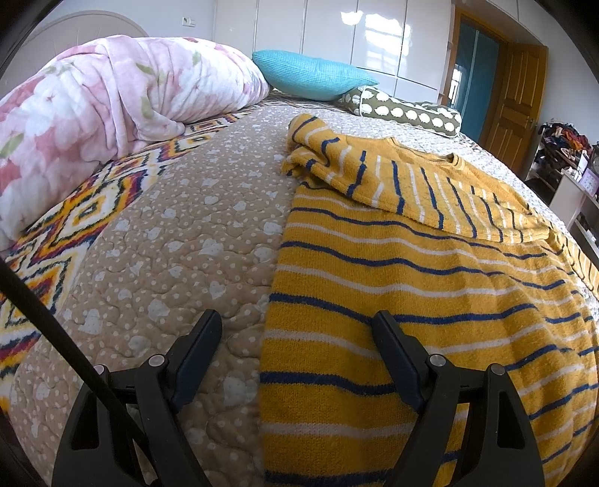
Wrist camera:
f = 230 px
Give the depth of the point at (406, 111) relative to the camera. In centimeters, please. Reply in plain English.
The depth of the point at (406, 111) is 56.4 cm.

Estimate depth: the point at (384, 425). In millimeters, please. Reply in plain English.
The distance between the lens and the point at (384, 425) is 72 mm.

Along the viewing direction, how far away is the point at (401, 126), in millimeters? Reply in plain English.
The depth of the point at (401, 126) is 532 mm.

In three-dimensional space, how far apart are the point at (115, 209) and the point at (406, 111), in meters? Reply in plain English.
The vector from the point at (115, 209) to the point at (406, 111) has a length of 0.761 m.

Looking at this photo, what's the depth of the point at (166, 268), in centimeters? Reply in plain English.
The point at (166, 268) has a depth from the camera of 13.2 cm.

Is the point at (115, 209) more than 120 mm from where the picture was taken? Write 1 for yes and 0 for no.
1

